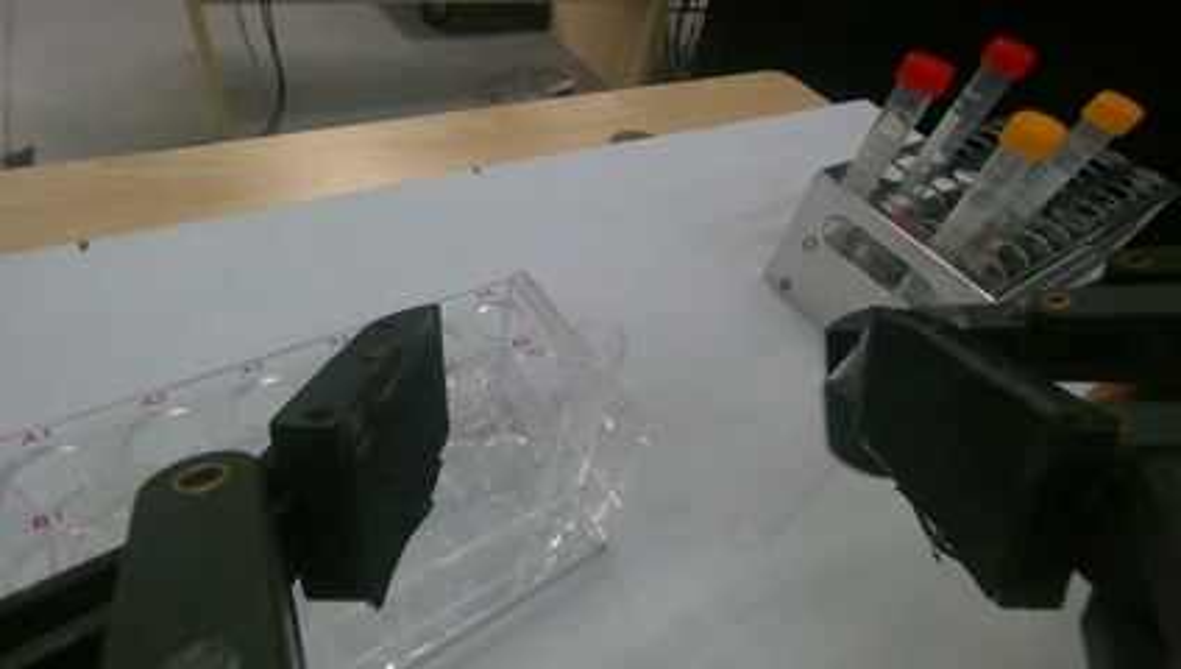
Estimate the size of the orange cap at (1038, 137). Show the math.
Actual span ≈ 2.1 cm
Opposite edges: (1010, 123), (1057, 147)
Span in pixels = √((1057 − 1010)² + (147 − 123)²) = 53 px
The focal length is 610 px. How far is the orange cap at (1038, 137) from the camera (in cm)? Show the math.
Depth = focal length × actual span / span in pixels = 610 × 2.1 / 53 = 24.2 cm
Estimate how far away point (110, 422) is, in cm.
15.1
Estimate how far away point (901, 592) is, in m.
0.235
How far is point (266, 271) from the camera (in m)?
0.287
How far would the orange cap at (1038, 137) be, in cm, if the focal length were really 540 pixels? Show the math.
Depth = focal length × actual span / span in pixels = 540 × 2.1 / 53 = 21.4 cm
